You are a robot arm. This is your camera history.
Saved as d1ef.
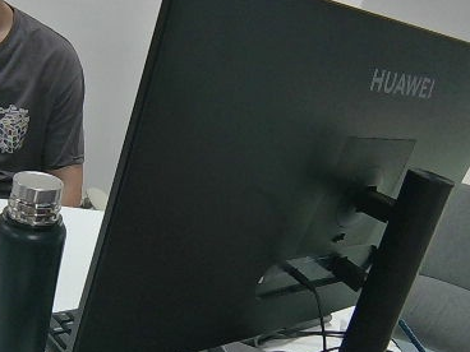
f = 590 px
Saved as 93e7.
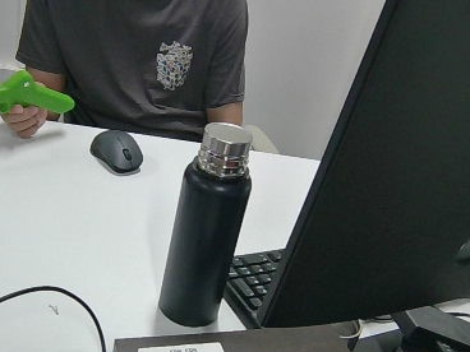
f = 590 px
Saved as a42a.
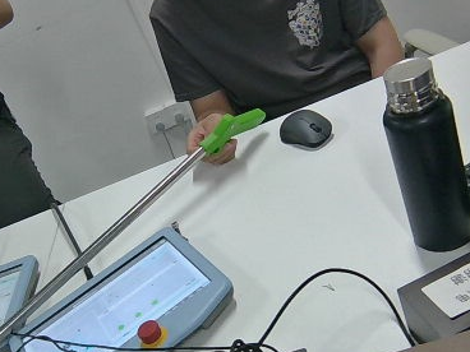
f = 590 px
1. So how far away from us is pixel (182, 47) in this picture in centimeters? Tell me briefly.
About 134 cm.
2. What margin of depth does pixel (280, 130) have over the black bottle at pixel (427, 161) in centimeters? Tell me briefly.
39 cm, approximately.
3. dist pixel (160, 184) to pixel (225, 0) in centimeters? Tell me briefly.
Just about 49 cm.
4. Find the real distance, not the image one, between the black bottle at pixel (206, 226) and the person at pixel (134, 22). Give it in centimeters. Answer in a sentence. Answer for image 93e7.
They're about 73 cm apart.
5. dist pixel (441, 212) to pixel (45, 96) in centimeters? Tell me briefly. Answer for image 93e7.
About 66 cm.
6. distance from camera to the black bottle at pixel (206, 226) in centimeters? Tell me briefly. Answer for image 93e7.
Approximately 59 cm.
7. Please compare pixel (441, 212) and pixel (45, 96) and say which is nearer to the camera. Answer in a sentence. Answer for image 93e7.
Pixel (441, 212) is nearer.
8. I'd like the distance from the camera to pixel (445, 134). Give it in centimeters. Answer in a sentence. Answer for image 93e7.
It's roughly 43 cm from the lens.
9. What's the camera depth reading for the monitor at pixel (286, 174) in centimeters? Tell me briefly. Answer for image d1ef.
Roughly 49 cm.
